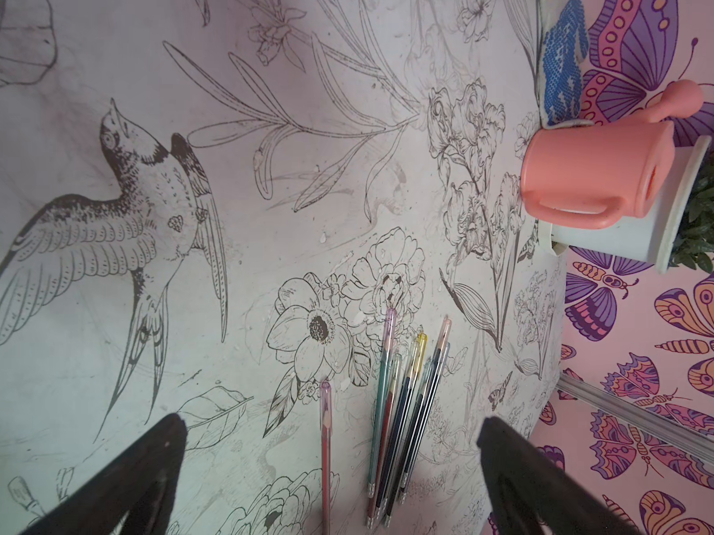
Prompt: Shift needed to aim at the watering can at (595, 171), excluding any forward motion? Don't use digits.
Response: right two hundred eighty-eight millimetres and up twenty-two millimetres

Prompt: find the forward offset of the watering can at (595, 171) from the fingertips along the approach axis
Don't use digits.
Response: two hundred seventy-six millimetres

